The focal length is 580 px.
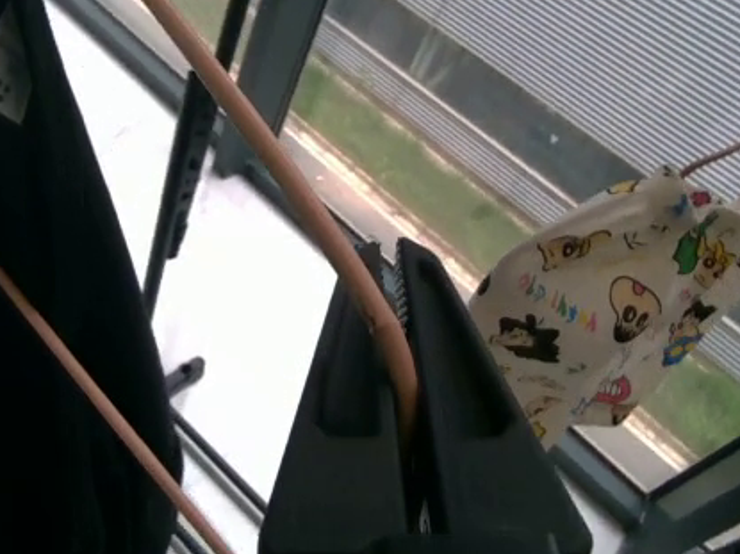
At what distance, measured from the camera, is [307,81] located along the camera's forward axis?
1.560m

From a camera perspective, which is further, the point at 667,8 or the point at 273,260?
the point at 273,260

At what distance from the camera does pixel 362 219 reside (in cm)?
162.7

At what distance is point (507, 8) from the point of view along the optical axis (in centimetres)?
119.0

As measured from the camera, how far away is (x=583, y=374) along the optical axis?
21.37 inches

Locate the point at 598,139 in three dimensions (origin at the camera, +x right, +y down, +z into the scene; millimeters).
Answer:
(458, -277, 1189)

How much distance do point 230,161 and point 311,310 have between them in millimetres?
536

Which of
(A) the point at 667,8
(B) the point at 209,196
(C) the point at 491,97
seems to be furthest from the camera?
(B) the point at 209,196

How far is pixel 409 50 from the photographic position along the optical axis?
1349 mm

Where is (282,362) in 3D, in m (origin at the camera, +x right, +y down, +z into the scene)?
(-0.204, 0.197, 1.319)

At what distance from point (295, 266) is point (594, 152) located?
2.570ft

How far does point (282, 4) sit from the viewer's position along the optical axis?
135.5cm

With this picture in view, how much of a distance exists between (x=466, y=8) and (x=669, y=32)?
403 millimetres

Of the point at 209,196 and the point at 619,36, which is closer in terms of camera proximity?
the point at 619,36

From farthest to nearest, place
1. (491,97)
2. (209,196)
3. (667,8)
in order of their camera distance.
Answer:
(209,196)
(491,97)
(667,8)

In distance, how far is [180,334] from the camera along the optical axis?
4.117ft

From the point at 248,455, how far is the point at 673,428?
3.126 ft

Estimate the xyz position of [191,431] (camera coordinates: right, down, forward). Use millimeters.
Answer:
(-348, 301, 1101)

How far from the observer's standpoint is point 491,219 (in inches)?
54.97

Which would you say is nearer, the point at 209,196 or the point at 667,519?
the point at 667,519

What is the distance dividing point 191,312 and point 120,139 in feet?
2.082

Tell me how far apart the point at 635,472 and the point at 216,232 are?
3.987ft

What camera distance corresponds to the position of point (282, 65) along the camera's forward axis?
1461 millimetres
